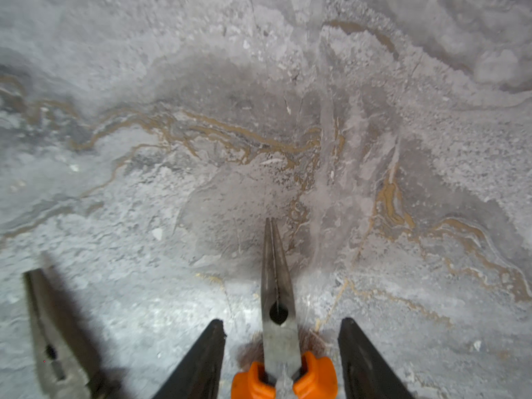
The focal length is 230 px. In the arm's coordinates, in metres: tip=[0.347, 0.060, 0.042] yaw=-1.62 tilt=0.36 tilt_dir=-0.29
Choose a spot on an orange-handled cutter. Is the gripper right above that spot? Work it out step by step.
Orange-handled cutter: at (312, 373)
Where the gripper would land: (282, 305)
Gap right in the image ~ 0.016 m
Gap up in the image ~ -0.035 m
Image right, in the arm's axes = (cos(yaw), sin(yaw)) = (cos(-1.62), sin(-1.62)) = (-0.049, -0.999)
Image up, in the arm's axes = (-sin(yaw), cos(yaw)) = (0.999, -0.049)
Move = gap right * image right + gap up * image up = 0.016 * (-0.049, -0.999) + (-0.035) * (0.999, -0.049) = (-0.036, -0.014) m
Target = tip + move = (0.347, 0.060) + (-0.036, -0.014) = (0.311, 0.046) m
Length of the move = sqrt((-0.036)**2 + (-0.014)**2) = 0.039 m
Lined up (within 0.02 m)? 0.039 >= 0.02, so no
